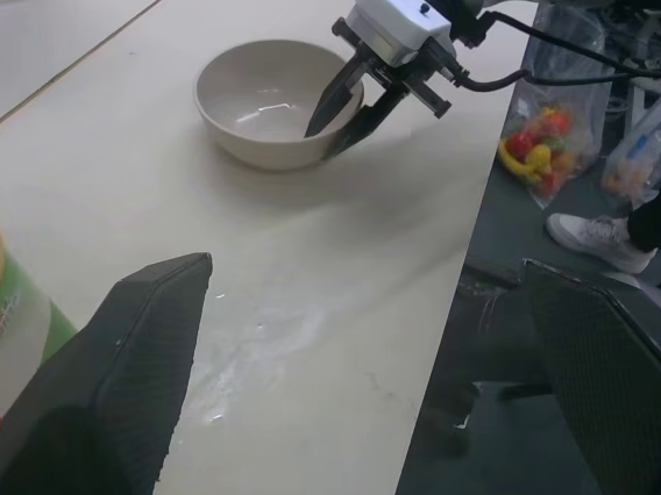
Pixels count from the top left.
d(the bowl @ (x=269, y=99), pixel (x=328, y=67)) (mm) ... 59
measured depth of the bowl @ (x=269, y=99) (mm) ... 397
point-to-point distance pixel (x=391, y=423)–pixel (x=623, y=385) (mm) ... 225
